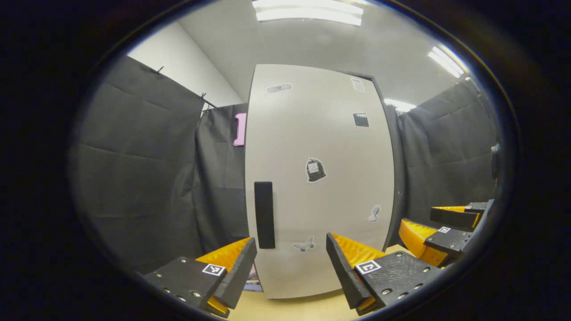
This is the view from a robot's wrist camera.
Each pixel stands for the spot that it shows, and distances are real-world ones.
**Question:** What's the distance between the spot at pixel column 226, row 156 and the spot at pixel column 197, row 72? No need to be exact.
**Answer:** About 147 centimeters.

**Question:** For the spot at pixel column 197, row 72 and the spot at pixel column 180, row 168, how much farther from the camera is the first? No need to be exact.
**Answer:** About 37 centimeters.

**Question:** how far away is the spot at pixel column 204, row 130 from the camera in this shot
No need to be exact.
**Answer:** About 108 centimeters.

